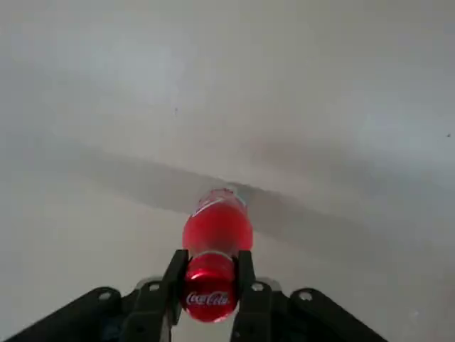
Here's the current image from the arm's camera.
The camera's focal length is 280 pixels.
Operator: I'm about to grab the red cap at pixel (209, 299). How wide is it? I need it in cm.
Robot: The physical width of the red cap at pixel (209, 299) comes out to 2.2 cm.
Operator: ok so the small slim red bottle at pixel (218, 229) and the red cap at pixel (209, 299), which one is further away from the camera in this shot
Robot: Ranking the small slim red bottle at pixel (218, 229) and the red cap at pixel (209, 299) by depth, the farther comes out as the small slim red bottle.
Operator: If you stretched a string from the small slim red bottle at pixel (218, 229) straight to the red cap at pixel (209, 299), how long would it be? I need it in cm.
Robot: The real-world distance between the small slim red bottle at pixel (218, 229) and the red cap at pixel (209, 299) is approximately 5.5 cm.
